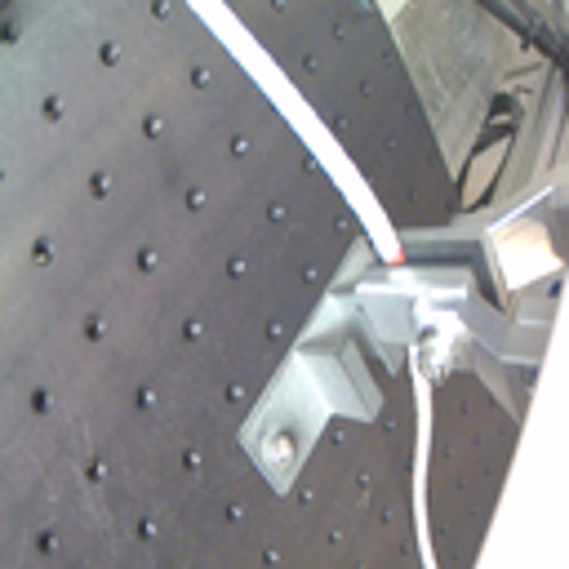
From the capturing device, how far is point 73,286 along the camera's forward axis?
13.6 centimetres

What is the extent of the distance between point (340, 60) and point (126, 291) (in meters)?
0.123

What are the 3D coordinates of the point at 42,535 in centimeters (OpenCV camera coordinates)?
(-7.5, 5.8, 12.9)

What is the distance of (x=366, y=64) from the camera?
0.702 feet

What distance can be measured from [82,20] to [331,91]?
0.107 m

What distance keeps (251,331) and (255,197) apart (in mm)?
37

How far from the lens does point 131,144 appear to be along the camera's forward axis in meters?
0.147

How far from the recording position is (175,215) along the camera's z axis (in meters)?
0.156

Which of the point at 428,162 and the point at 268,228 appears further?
the point at 428,162

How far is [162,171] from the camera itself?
154 mm

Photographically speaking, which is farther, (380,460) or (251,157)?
(380,460)

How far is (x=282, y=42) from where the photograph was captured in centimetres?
18.5

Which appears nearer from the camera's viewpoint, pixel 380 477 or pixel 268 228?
pixel 268 228

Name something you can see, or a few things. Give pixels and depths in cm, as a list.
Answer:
- grey bracket (331, 384): 17.8 cm

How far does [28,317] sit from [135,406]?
1.59 inches

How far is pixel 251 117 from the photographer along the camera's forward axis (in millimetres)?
175

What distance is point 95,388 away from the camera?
0.139 meters

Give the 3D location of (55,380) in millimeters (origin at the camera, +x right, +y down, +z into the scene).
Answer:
(-69, 21, 132)
